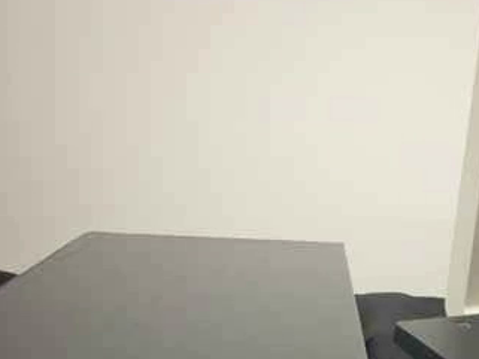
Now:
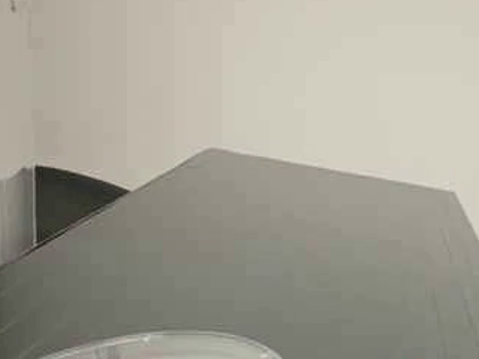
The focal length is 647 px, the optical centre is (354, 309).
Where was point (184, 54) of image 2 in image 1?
[72, 134]
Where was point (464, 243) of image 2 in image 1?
[336, 303]
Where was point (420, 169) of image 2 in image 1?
[325, 217]
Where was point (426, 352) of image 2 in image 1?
out of view
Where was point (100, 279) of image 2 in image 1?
out of view
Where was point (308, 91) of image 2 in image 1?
[202, 155]
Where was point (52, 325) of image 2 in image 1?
out of view
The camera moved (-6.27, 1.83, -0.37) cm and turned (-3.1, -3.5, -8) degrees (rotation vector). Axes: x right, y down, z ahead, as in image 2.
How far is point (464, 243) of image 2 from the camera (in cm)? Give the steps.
Match in image 1: (336, 303)
Lens distortion: small
Corrected for the turn = (336, 303) rotated by (3.1, 3.5, 8) degrees = (379, 268)
Disparity in x = 379 - 464 = -85 px
Pixels from centre = 379 - 354 = 25 px
Depth = (focal length * move right - pixels from centre * move ahead) / disparity = (647 * (-6.27) - 25 * (-0.37)) / (-85) = (-4056.69 - (-9.25)) / (-85) = -4047.44 / (-85) = 47.6 cm
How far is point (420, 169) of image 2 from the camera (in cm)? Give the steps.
Match in image 1: (325, 217)
Lens distortion: small
Corrected for the turn = (325, 217) rotated by (3.1, 3.5, 8) degrees = (380, 181)
Disparity in x = 380 - 420 = -40 px
Pixels from centre = 380 - 354 = 26 px
Depth = (focal length * move right - pixels from centre * move ahead) / disparity = (647 * (-6.27) - 26 * (-0.37)) / (-40) = (-4056.69 - (-9.62)) / (-40) = -4047.07 / (-40) = 101.2 cm
